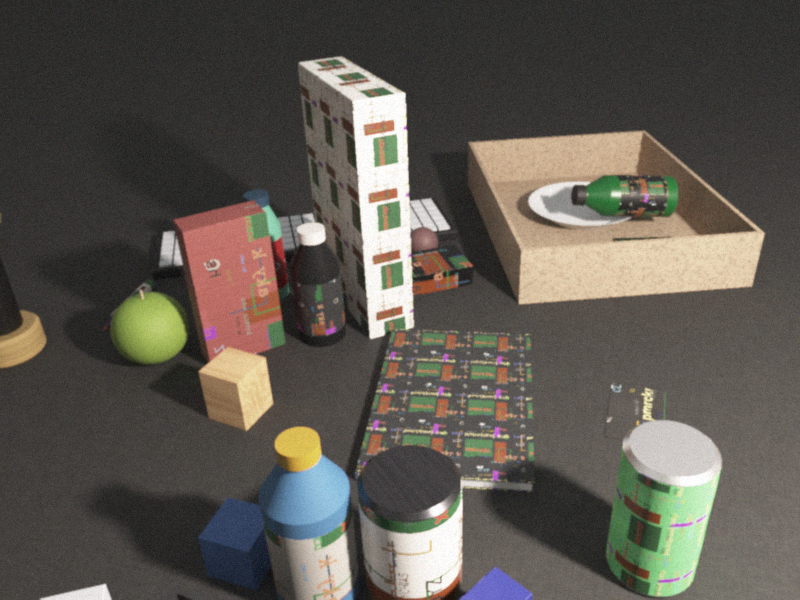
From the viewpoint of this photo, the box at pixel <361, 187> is 766 mm away.
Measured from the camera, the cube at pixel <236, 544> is 554 mm away.
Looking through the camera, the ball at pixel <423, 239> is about 1008 mm away.
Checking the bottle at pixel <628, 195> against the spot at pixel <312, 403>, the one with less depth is the spot at pixel <312, 403>.
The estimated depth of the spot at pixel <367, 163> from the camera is 756 mm.
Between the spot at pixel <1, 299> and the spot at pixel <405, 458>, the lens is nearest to the spot at pixel <405, 458>.
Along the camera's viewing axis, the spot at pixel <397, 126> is 750 mm out.
